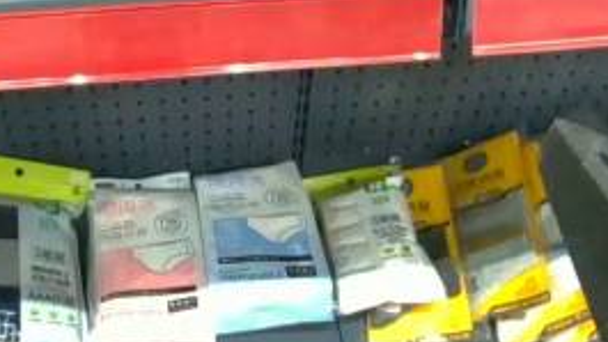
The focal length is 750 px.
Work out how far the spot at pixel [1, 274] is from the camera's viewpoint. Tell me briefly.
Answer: That's 27.2 inches.
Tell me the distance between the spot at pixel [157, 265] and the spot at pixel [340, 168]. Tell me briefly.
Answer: ~10.0 inches
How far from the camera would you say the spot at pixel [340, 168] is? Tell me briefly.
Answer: That's 34.7 inches.
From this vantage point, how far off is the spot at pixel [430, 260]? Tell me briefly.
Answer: Close to 31.8 inches.
